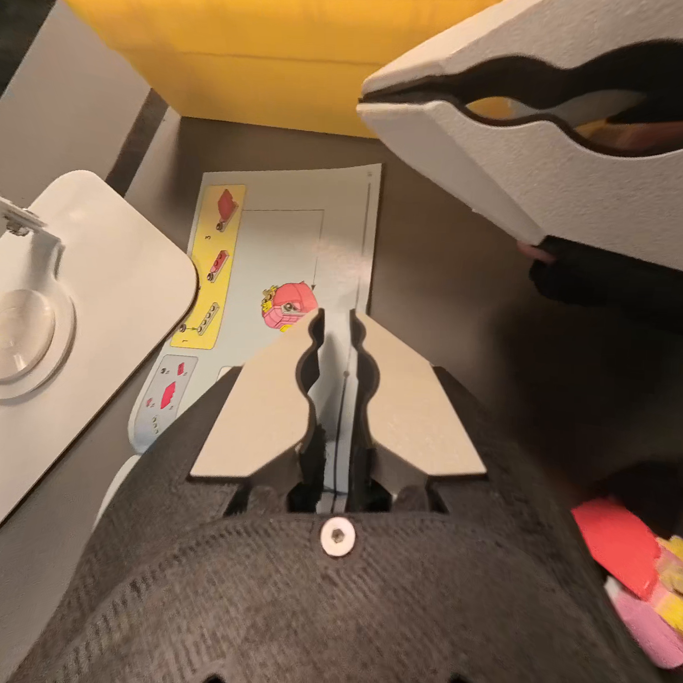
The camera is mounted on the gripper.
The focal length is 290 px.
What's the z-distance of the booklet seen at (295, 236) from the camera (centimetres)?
18.1 cm
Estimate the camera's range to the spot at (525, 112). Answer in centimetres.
9.3 cm
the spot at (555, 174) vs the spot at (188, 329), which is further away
The spot at (188, 329)
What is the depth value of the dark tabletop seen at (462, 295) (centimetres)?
15.7 cm
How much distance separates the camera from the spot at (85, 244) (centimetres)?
20.3 cm
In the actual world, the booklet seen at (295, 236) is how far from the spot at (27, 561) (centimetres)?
24.9 cm
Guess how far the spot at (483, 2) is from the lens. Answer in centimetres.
10.1 cm
